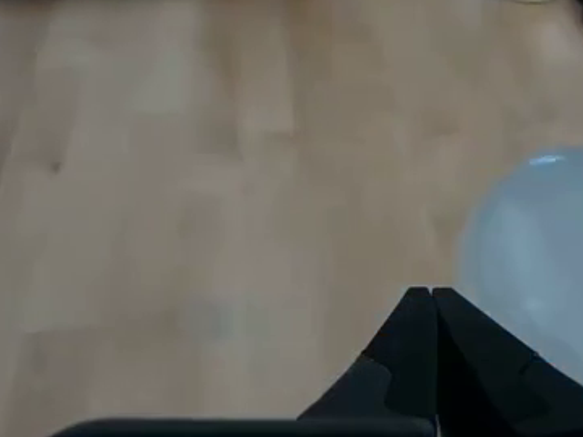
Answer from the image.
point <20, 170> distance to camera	42.0 cm
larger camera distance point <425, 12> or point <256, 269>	point <425, 12>
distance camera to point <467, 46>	46.5 cm
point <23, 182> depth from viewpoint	41.3 cm
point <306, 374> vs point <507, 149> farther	point <507, 149>
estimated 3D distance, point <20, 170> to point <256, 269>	19.9 cm
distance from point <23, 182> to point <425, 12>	37.4 cm
